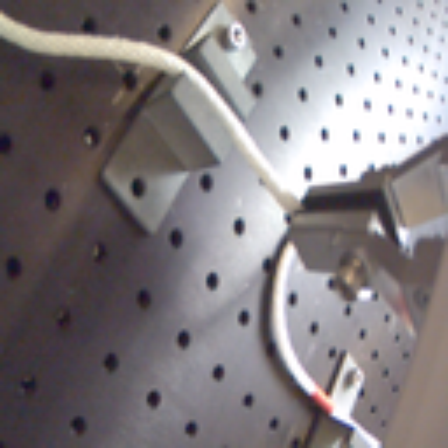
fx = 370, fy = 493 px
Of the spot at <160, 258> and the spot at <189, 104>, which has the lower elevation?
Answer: the spot at <160, 258>
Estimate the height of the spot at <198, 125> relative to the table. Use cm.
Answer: around 2.9 cm
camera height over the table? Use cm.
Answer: around 14.6 cm
